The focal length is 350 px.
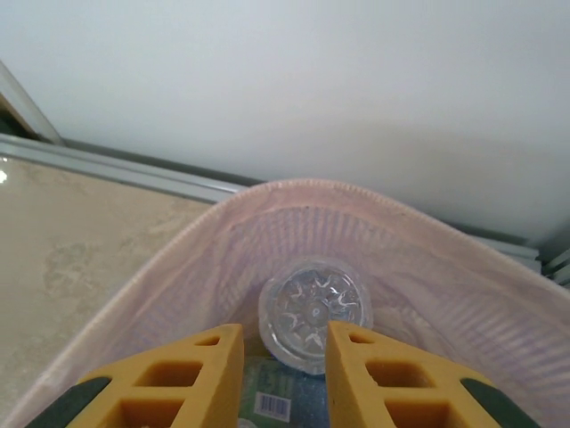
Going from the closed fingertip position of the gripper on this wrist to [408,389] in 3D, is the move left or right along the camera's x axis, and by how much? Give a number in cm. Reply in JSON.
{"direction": "right", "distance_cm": 2.1}

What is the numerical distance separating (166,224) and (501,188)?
0.485 m

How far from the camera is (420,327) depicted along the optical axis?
9.38 inches

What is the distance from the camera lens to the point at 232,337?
0.265 feet

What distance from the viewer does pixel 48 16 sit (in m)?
0.463

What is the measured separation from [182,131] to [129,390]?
0.570m

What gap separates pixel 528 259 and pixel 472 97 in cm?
28.0

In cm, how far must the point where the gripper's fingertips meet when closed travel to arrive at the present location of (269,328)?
15.7

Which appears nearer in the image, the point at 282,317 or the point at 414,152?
the point at 282,317

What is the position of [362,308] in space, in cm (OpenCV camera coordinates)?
(5.4, 6.5, 23.6)

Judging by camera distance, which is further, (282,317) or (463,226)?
(463,226)

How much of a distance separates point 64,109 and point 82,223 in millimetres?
242

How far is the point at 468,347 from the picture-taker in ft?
0.752

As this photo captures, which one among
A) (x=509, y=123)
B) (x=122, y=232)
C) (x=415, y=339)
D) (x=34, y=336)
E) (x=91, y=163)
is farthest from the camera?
(x=91, y=163)

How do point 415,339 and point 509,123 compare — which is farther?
point 509,123

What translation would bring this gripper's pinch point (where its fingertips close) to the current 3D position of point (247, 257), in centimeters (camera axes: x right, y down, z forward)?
(-2.2, -0.6, 11.9)

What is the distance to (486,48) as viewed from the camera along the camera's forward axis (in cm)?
33.6

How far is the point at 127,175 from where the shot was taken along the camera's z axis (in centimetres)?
59.3

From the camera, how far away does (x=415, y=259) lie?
202 mm

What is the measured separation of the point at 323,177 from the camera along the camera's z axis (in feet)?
1.899

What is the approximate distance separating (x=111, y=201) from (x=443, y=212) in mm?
531

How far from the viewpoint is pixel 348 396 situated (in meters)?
0.064

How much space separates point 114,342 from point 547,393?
0.784 feet

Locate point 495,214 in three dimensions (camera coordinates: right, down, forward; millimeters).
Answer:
(321, 4, 526)

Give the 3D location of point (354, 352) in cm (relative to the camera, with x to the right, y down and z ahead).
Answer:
(1.5, 3.0, 7.3)

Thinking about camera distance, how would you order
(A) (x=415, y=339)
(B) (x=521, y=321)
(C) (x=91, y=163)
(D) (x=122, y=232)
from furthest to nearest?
(C) (x=91, y=163) → (D) (x=122, y=232) → (A) (x=415, y=339) → (B) (x=521, y=321)

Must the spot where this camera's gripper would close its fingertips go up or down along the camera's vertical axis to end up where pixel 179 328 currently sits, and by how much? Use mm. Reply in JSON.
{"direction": "down", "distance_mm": 31}
